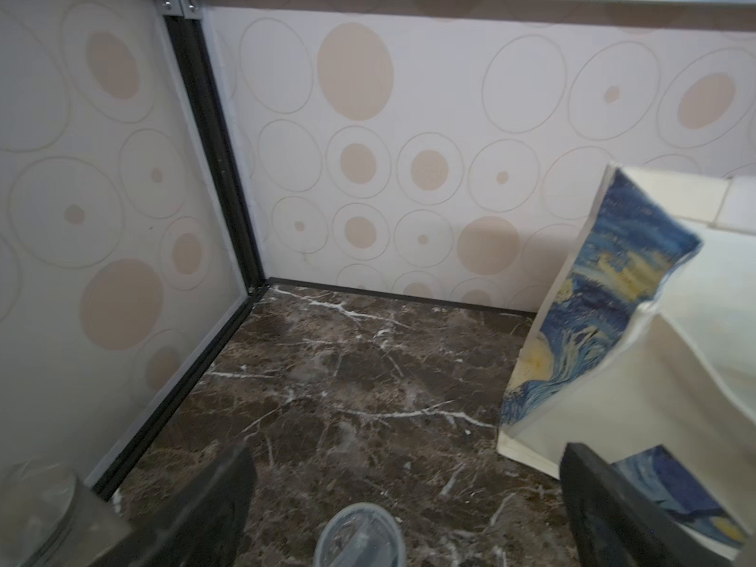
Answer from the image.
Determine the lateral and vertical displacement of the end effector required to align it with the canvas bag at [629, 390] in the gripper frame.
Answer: Right by 13.6 cm and down by 5.4 cm
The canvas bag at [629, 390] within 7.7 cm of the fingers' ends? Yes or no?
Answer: No
